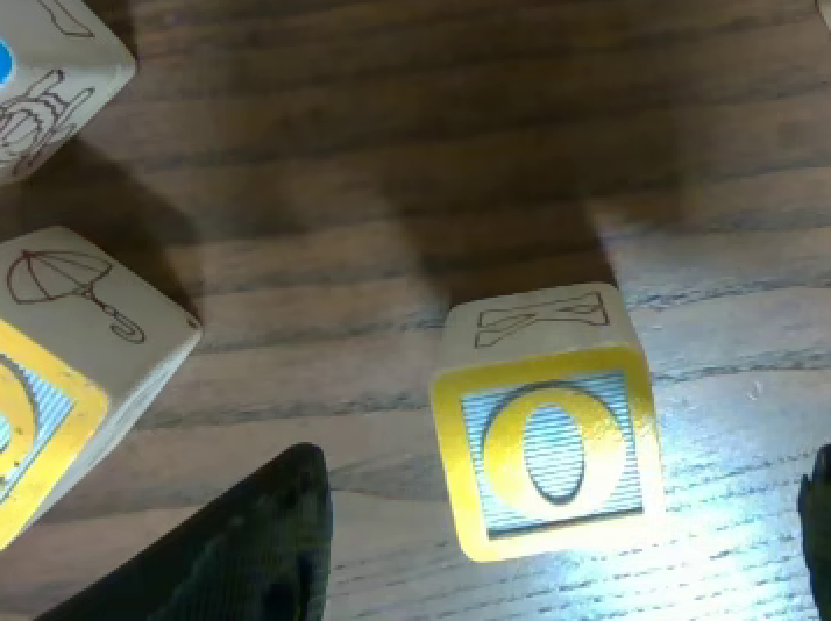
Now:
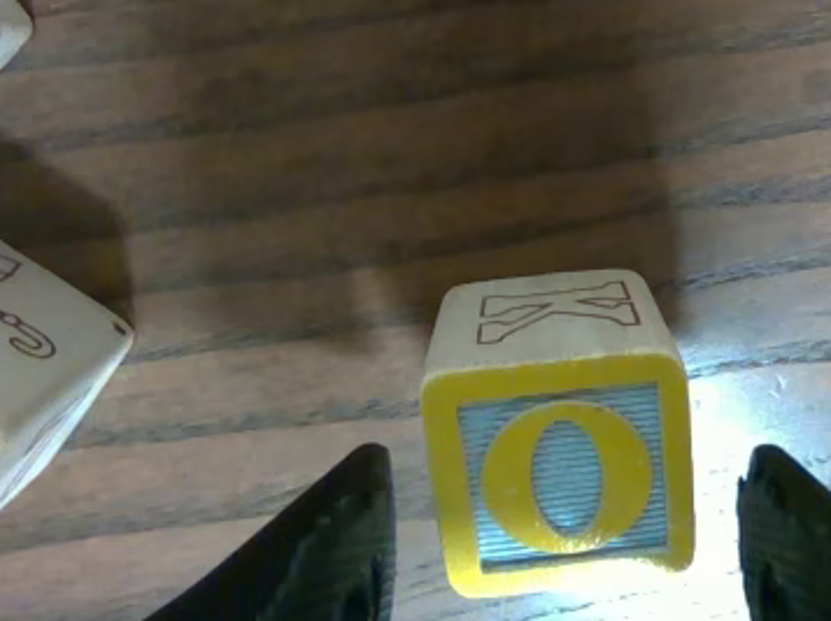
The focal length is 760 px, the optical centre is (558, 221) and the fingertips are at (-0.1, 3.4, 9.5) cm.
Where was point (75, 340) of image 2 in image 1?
[158, 331]
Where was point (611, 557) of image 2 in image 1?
[595, 521]
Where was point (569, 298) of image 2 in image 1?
[552, 308]
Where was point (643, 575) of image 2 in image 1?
[625, 538]
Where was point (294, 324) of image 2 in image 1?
[339, 324]
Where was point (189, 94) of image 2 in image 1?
[262, 127]
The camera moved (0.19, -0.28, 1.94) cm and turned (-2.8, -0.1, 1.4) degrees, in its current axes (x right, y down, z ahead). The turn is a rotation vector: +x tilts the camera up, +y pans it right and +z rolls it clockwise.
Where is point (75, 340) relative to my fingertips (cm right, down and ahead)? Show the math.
In image 1: (158, 331)
Lens distortion: small
With the camera's turn undone = (158, 331) rotated by (2.8, 0.1, -1.4) degrees = (164, 303)
Disparity in x = 164 − 75 = 89 px
Pixels from centre = 164 − 558 = -394 px
Depth = (focal length × move right − pixels from centre × move ahead) ÷ disparity = (760 × 0.19 − (-394) × 1.94) ÷ 89 = (144.4 − (-764.36)) ÷ 89 = 908.76 ÷ 89 = 10.2 cm
Right of the camera = (x − centre x) × depth ÷ focal length = (75 − 558) × 10.2 ÷ 760 = -6.5 cm
Down from the camera = (y − centre y) × depth ÷ focal length = (340 − 221) × 10.2 ÷ 760 = 1.6 cm
From the fingertips = (right, down, depth) − fingertips = (-6.5, 1.6, 10.2) − (-0.1, 3.4, 9.5) = (-6.4, -1.8, 0.7) cm
Between the fingers? no
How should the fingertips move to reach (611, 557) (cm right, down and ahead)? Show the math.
In image 1: (595, 521)
Lens distortion: small
With the camera's turn undone = (595, 521) rotated by (2.8, 0.1, -1.4) degrees = (602, 478)
Disparity in y = 478 − 557 = -79 px
Pixels from centre = 478 − 221 = 257 px
Depth = (focal length × move down − pixels from centre × move ahead) ÷ disparity = (760 × (-0.28) − 257 × 1.94) ÷ (-79) = (-212.8 − 498.58) ÷ (-79) = -711.38 ÷ (-79) = 9.0 cm
Right of the camera = (x − centre x) × depth ÷ focal length = (611 − 558) × 9.0 ÷ 760 = 0.6 cm
Down from the camera = (y − centre y) × depth ÷ focal length = (557 − 221) × 9.0 ÷ 760 = 4.0 cm
From the fingertips = (right, down, depth) − fingertips = (0.6, 4.0, 9.0) − (-0.1, 3.4, 9.5) = (0.7, 0.6, -0.5) cm
Between the fingers? yes
